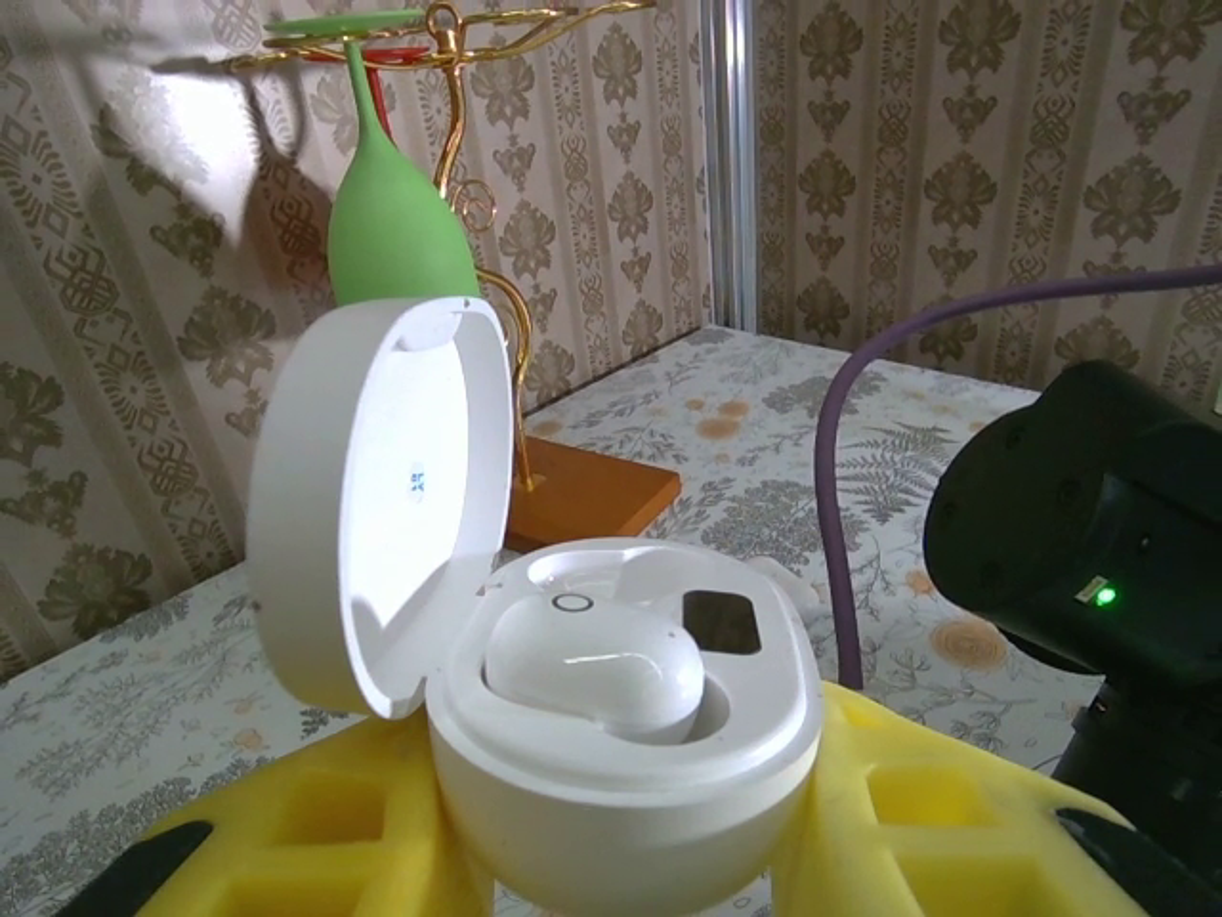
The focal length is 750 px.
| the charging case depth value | 3.3 inches |
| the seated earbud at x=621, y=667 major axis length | 0.8 inches |
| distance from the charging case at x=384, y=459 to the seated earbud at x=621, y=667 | 1.4 inches |
